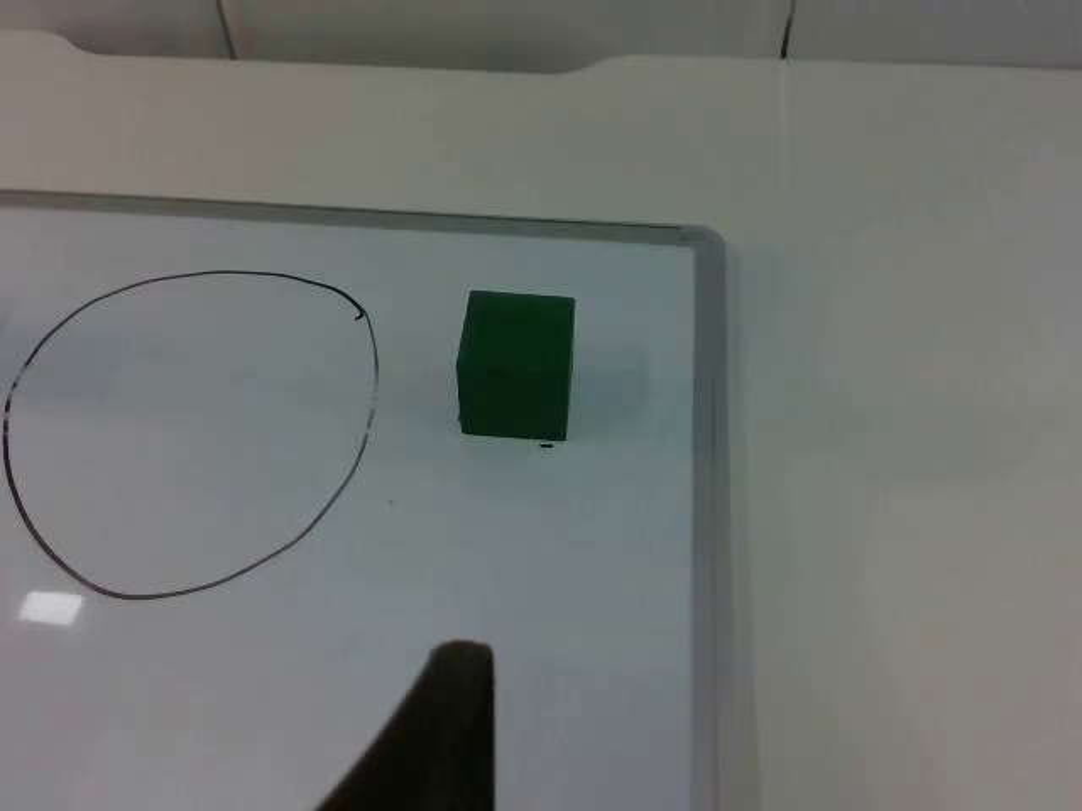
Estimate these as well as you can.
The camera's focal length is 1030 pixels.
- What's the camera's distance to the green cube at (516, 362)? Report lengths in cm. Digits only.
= 45.4
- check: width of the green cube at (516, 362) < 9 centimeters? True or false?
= true
